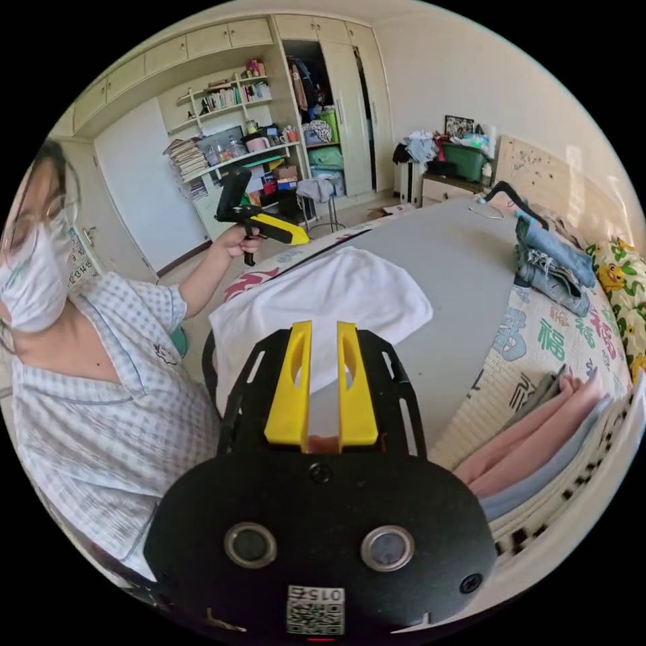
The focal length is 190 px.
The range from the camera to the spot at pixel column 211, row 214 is 63.1 inches.
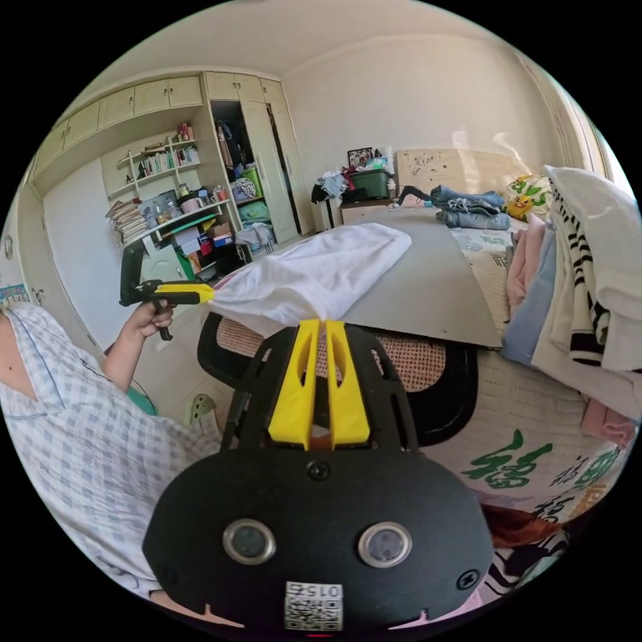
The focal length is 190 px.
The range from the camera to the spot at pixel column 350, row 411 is 2.6 inches.
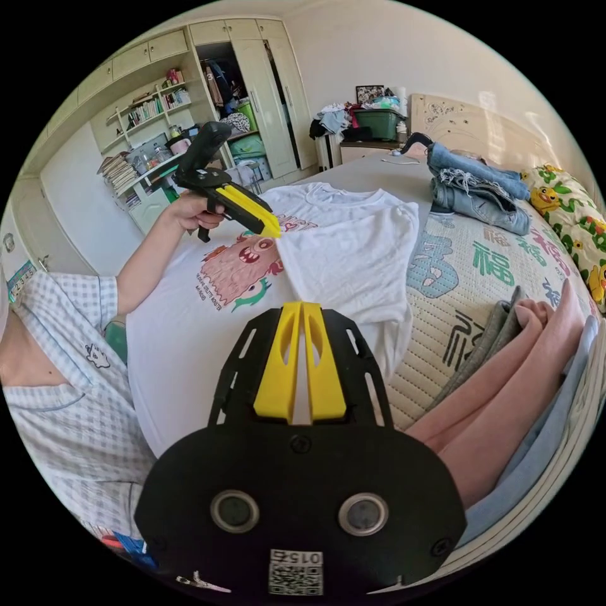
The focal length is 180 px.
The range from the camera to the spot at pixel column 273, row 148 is 70.7 inches.
